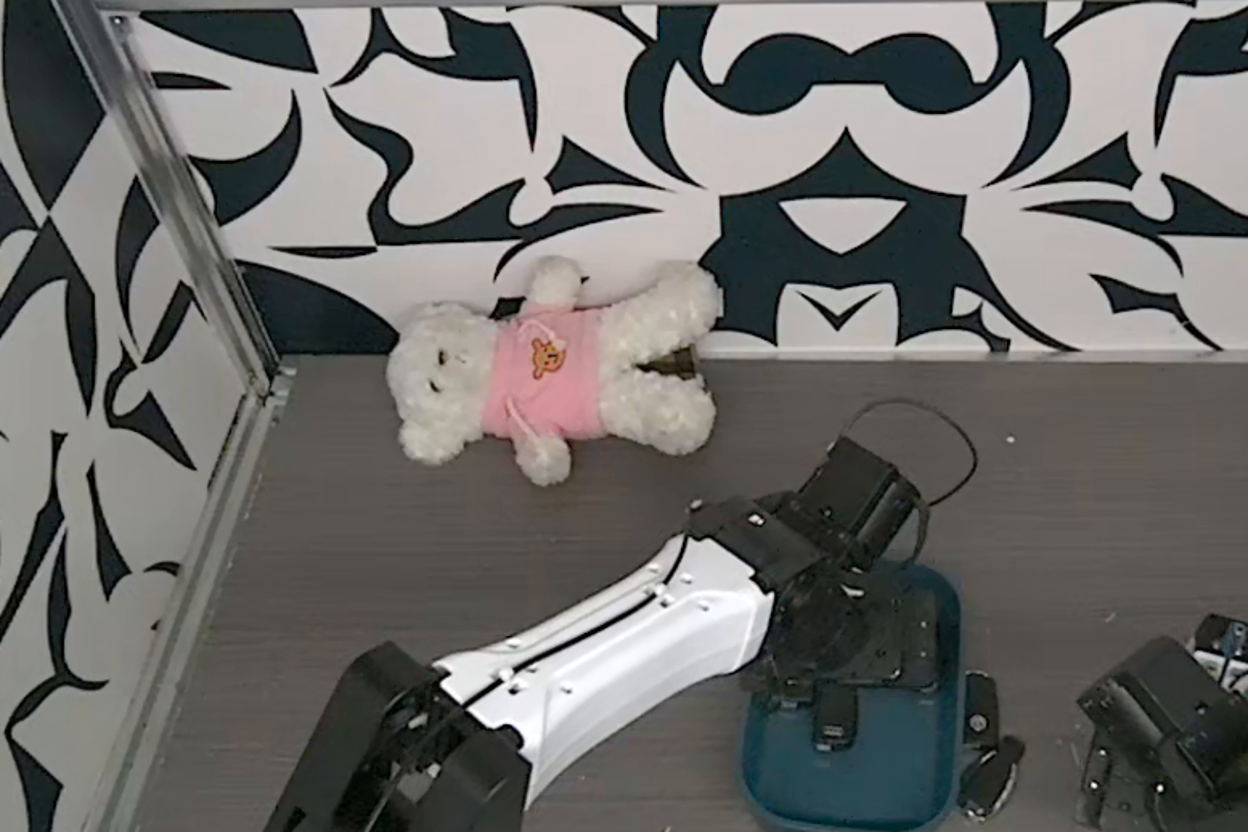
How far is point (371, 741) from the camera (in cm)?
49.0
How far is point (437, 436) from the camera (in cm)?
112.3
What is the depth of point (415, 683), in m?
0.499
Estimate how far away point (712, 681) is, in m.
0.624
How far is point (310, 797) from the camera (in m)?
0.507
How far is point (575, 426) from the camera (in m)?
1.106
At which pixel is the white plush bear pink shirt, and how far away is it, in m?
(545, 376), 1.101 m
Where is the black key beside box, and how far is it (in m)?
(993, 770), 0.946 m
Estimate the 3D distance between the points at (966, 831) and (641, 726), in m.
0.411
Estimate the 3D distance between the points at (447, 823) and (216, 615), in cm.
66.1
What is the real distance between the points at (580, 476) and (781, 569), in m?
0.519
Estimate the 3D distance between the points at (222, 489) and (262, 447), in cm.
5.6
